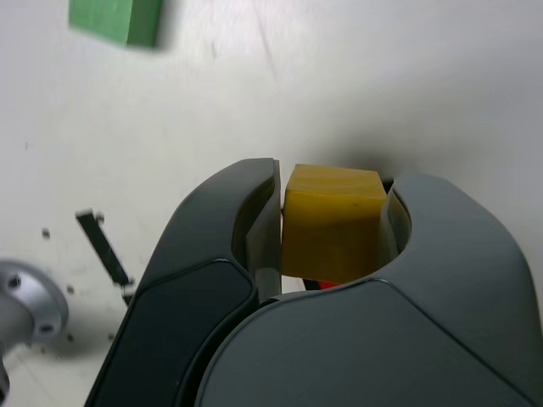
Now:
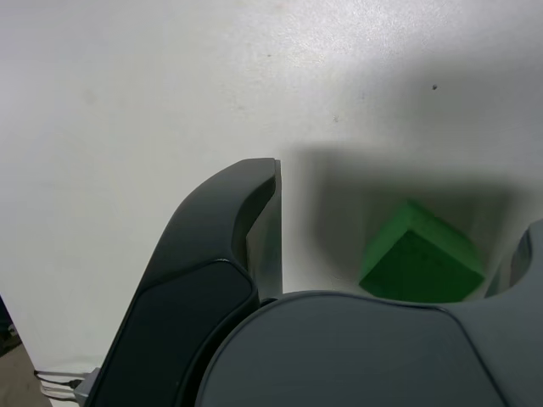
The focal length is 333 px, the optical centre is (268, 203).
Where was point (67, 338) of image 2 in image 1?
out of view
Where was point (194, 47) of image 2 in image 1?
out of view
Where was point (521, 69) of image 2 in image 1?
out of view
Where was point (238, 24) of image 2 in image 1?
out of view
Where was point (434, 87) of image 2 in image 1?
out of view
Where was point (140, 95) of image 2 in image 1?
out of view
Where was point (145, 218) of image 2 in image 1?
out of view
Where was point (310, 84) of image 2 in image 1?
out of view
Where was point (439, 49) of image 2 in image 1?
out of view
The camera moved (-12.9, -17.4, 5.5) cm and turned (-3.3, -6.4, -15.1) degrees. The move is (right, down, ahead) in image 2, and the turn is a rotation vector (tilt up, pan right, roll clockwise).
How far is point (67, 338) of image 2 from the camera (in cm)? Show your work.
Same point in image 1: out of view, so can't triangulate
Estimated depth ≈ 36.2 cm
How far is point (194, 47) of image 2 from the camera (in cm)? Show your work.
Same point in image 1: out of view, so can't triangulate
Estimated depth ≈ 18.6 cm
